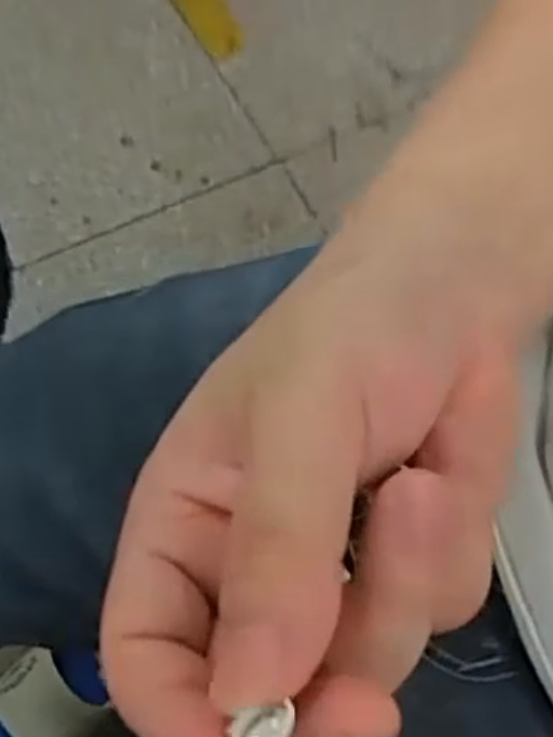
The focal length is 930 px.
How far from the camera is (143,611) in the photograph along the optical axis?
19.9cm

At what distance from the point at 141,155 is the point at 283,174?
0.163 metres

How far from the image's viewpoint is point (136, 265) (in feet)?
3.511

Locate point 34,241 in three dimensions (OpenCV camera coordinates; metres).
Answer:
(-0.271, -0.139, 1.043)

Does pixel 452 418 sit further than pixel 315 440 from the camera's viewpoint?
Yes

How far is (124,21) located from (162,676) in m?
1.131

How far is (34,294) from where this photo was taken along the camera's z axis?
1.036 m

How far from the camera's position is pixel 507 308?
25.2 cm

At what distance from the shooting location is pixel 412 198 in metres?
0.252

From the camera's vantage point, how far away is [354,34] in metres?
1.206

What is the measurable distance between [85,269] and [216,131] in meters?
0.223

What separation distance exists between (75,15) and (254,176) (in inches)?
12.13

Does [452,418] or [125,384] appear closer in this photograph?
[452,418]

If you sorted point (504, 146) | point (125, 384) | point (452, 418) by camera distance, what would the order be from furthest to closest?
point (125, 384) → point (504, 146) → point (452, 418)

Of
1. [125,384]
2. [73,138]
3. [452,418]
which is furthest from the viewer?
[73,138]

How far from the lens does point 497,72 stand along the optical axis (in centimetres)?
28.1

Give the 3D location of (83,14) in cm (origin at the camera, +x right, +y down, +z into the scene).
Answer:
(-23.8, -42.3, 118.5)

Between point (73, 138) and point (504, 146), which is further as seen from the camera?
point (73, 138)

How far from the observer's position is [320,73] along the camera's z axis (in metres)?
1.166

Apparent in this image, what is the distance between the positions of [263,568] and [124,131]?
99.6cm

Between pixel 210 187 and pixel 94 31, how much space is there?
25.2cm

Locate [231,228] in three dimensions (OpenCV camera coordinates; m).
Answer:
(-0.056, -0.155, 1.095)

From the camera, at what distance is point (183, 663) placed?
192 mm
